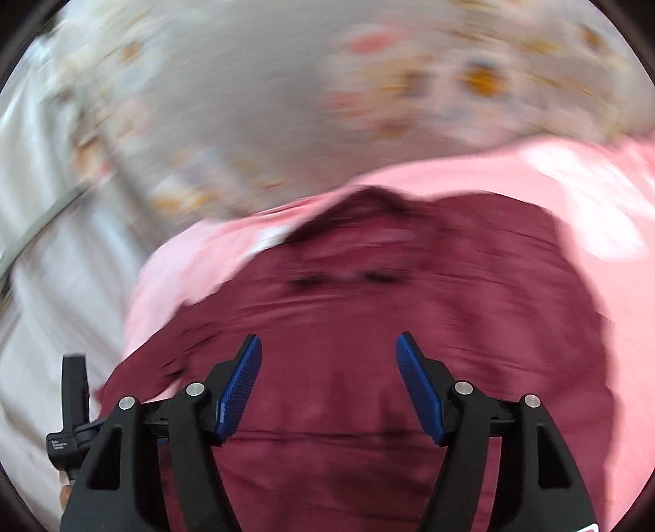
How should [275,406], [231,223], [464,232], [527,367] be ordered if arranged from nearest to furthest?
[527,367]
[275,406]
[464,232]
[231,223]

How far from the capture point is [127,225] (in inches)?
20.00

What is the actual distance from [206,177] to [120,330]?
1.553 ft

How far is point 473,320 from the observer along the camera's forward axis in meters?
0.18

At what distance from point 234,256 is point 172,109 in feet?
1.13

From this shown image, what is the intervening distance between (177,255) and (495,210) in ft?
2.10

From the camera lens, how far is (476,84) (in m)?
0.27

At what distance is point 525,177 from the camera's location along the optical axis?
25.9 centimetres

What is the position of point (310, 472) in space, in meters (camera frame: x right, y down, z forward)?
(-0.014, 0.146, 0.146)

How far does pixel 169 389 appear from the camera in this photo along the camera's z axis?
30.9 cm

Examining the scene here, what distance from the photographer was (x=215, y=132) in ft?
1.31

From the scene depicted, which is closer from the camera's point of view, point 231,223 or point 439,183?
point 439,183

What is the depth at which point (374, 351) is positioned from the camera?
209 millimetres

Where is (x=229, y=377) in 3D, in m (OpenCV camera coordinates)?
(-0.036, 0.037, 0.081)

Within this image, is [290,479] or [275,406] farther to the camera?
[275,406]

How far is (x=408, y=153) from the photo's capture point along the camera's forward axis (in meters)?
0.42

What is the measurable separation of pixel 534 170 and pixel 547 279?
0.733ft

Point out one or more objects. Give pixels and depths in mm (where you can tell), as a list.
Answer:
- pink sheet (573, 188)
- floral bedcover (262, 102): 343 mm
- shirt (409, 311): 220 mm
